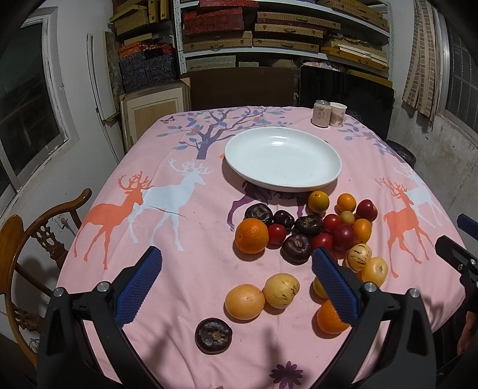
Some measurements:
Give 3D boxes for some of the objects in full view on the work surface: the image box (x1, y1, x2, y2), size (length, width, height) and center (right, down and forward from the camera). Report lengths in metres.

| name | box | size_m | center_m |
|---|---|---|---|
| orange fruit | [224, 284, 265, 320] | [0.040, 0.038, 0.027] | [0.007, 0.122, 0.179] |
| orange fruit | [235, 218, 269, 254] | [0.041, 0.034, 0.041] | [0.017, 0.060, 0.237] |

